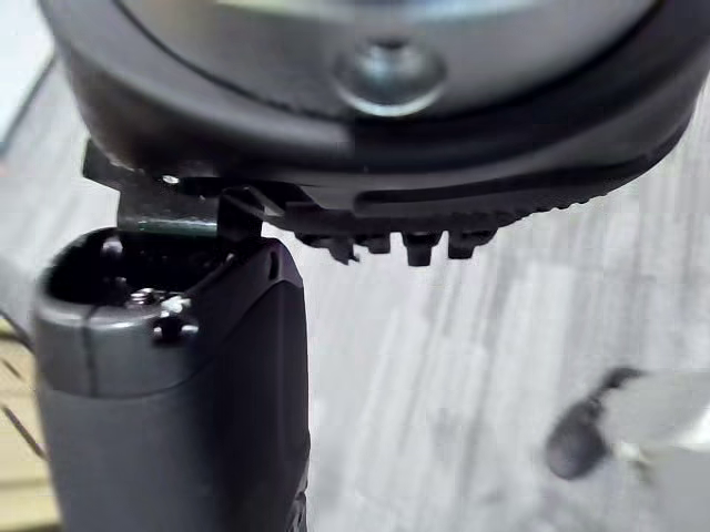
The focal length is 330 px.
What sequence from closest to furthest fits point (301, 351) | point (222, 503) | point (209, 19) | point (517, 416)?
point (209, 19)
point (222, 503)
point (301, 351)
point (517, 416)

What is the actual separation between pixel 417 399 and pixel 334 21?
64.7 centimetres

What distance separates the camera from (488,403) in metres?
0.582

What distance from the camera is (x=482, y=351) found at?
0.609 m

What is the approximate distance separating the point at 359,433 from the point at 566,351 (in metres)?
0.399

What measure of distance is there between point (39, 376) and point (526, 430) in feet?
2.130

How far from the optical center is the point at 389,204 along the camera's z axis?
6.8 centimetres

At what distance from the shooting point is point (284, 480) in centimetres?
8.2

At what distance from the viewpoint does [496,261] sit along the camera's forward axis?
643mm

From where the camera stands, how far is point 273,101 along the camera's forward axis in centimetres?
4.8

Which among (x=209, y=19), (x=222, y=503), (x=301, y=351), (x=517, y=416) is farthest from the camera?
(x=517, y=416)

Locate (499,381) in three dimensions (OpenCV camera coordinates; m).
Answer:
(0.243, 0.195, 0.587)

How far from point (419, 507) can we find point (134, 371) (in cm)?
66.9

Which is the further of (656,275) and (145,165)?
(656,275)

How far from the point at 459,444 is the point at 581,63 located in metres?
0.642

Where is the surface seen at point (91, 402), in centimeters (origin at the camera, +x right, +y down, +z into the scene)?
(-4.0, 2.0, 4.9)

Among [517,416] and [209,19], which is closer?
[209,19]

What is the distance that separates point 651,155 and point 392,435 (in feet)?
2.112

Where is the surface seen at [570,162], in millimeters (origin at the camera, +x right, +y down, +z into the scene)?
(36, -19, 57)

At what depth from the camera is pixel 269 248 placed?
72mm

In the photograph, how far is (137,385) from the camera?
0.162 ft

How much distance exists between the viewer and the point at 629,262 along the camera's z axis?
23.20 inches

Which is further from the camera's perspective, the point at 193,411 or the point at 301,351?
the point at 301,351
